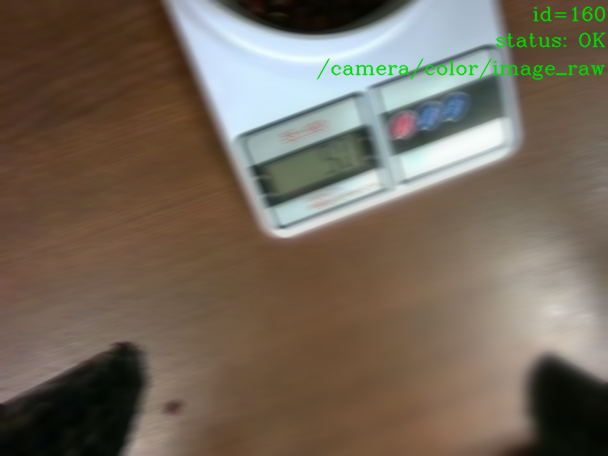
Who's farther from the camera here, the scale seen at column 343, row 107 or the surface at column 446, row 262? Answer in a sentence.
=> Of the scale seen at column 343, row 107 and the surface at column 446, row 262, the more remote from the camera is the surface at column 446, row 262.
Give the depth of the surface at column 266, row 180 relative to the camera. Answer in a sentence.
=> In this image, the depth of the surface at column 266, row 180 is roughly 223 millimeters.
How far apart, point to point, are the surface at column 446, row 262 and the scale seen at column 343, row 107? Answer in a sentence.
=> The distance from the surface at column 446, row 262 to the scale seen at column 343, row 107 is 118 millimeters.
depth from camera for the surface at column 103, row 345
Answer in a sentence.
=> The surface at column 103, row 345 sits 267 millimeters from the camera.
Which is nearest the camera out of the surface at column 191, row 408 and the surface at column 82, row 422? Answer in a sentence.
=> Weighing the surface at column 191, row 408 against the surface at column 82, row 422 for camera distance, the nearer is the surface at column 82, row 422.
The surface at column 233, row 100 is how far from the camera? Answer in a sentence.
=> The distance between the lens and the surface at column 233, row 100 is 209 millimeters.
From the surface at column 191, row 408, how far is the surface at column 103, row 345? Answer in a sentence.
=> distance from the surface at column 191, row 408 to the surface at column 103, row 345 is roughly 69 millimeters
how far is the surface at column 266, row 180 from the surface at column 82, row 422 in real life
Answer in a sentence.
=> The distance from the surface at column 82, row 422 to the surface at column 266, row 180 is 159 millimeters.
